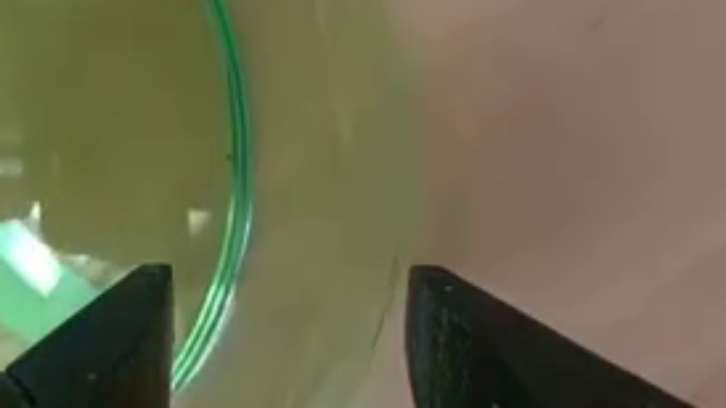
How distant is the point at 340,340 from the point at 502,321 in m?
0.040

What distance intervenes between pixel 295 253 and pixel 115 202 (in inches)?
1.02

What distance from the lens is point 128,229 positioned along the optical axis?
11.5cm

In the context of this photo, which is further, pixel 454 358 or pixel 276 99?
pixel 276 99

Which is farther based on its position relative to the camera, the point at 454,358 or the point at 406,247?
the point at 406,247

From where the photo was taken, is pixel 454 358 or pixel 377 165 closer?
pixel 454 358

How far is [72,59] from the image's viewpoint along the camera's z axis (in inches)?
4.16

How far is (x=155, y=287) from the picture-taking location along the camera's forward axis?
0.094 metres

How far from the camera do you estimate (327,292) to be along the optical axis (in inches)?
4.83

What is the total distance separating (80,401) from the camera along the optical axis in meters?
0.067

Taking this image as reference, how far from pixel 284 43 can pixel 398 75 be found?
0.015 meters

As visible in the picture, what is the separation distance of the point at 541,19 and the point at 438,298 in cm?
4.0

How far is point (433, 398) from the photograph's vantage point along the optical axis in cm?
9.7

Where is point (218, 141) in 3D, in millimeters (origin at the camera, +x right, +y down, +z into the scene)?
(-19, -8, 112)

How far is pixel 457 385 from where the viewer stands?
9.1 cm

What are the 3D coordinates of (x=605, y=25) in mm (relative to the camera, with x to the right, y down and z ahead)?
(30, -23, 114)

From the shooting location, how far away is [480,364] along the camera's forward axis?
0.281ft

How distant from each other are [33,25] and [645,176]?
3.28 inches

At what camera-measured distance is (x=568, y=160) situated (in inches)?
4.71

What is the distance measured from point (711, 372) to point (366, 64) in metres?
0.069

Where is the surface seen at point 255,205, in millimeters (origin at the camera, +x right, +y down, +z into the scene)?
(-15, 0, 117)
